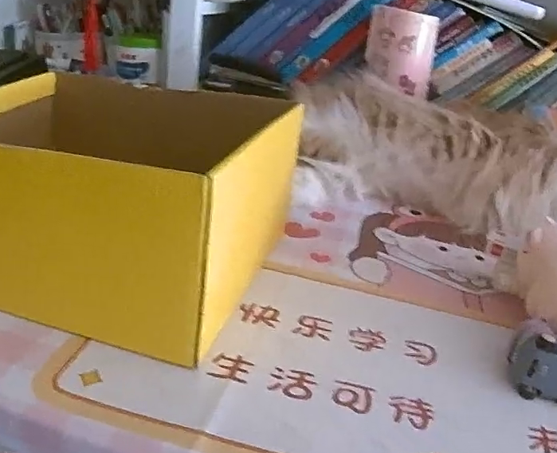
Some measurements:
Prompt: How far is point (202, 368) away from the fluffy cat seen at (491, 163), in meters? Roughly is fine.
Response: Estimated: 0.38 m.

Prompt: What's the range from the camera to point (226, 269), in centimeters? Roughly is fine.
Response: Close to 34 cm.

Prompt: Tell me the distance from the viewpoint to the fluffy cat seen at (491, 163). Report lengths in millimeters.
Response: Roughly 570 mm.

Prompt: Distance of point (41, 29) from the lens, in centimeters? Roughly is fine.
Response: 99 cm, roughly.

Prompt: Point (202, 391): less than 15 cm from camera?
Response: nope

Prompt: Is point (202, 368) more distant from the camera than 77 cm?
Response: nope

